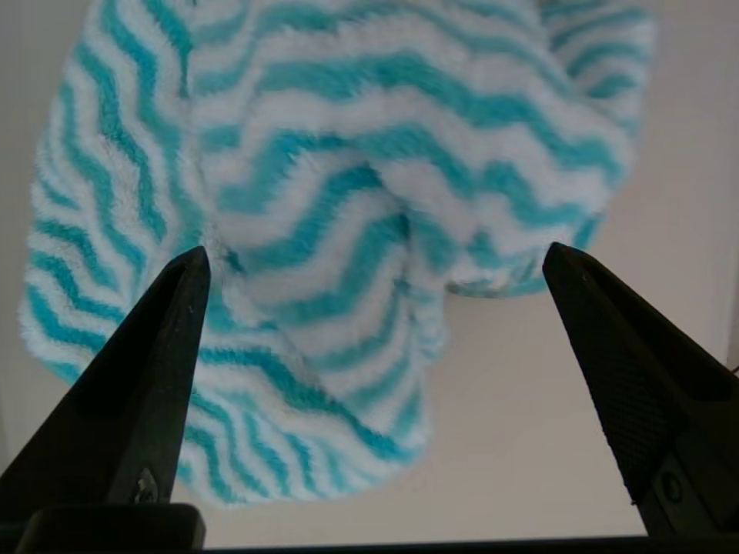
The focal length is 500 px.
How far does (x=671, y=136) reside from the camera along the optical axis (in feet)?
0.761

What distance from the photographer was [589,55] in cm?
19.4

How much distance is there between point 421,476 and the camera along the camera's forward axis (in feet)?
0.862

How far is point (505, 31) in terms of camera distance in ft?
0.522

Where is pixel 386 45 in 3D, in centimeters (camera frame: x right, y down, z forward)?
(0.5, -6.6, 14.1)

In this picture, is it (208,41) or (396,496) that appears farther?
(396,496)

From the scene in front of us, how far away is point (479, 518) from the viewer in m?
0.273

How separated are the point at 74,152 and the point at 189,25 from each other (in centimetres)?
6.0

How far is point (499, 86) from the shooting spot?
0.151 metres

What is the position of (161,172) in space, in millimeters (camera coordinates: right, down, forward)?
(-70, -35, 164)

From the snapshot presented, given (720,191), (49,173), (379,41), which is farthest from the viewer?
(720,191)

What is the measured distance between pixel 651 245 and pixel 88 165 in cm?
24.6

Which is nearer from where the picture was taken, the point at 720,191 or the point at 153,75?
the point at 153,75

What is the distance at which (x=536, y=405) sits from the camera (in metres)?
0.258

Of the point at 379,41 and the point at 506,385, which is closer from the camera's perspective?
the point at 379,41

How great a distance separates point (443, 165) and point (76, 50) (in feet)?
0.437

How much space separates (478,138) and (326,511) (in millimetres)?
205

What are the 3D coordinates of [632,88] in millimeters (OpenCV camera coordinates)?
(97, -70, 188)

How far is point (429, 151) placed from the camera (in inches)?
5.67

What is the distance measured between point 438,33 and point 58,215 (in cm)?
14.7

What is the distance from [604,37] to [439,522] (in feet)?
0.800

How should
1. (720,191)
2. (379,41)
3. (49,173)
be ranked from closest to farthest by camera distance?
1. (379,41)
2. (49,173)
3. (720,191)

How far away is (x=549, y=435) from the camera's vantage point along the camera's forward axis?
0.263 meters
